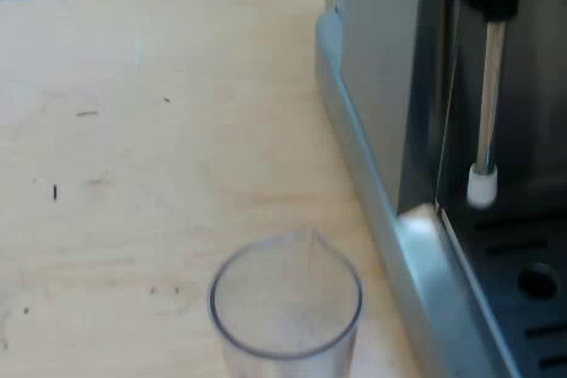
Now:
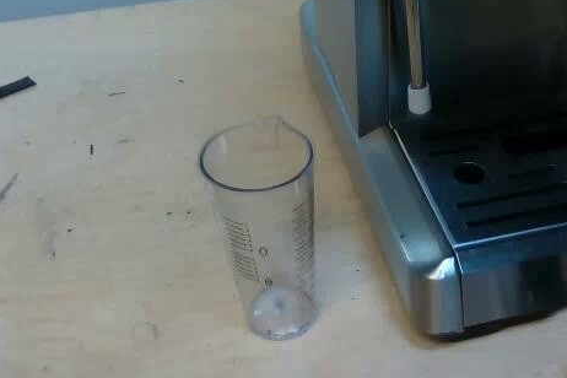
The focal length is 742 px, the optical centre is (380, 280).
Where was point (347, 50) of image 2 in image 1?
[390, 115]
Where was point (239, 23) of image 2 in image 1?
[238, 23]
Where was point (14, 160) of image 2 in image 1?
out of view
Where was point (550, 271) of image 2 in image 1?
out of view
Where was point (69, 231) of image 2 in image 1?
[25, 311]
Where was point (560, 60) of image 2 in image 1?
out of view
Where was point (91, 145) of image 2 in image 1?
[54, 186]
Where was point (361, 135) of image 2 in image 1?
[399, 213]
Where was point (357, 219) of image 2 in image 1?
[384, 307]
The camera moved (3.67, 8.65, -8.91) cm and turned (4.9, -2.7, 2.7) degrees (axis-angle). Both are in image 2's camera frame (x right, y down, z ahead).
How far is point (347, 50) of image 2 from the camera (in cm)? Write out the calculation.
Same point in image 1: (390, 115)
Lens distortion: small
Without the rotation = (390, 115) rotated by (-4.9, 2.7, -2.7) degrees = (418, 179)
Disparity in y = 179 - 50 = 129 px
Pixels from centre = 179 - 280 = -101 px
Depth = (focal length * move down - pixels from centre * move ahead) / disparity = (742 * 8.65 - (-101) * (-8.91)) / 129 = (6418.3 - 899.91) / 129 = 5518.39 / 129 = 42.8 cm
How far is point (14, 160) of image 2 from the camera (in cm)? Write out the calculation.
Same point in image 1: out of view, so can't triangulate
Depth: about 51.6 cm
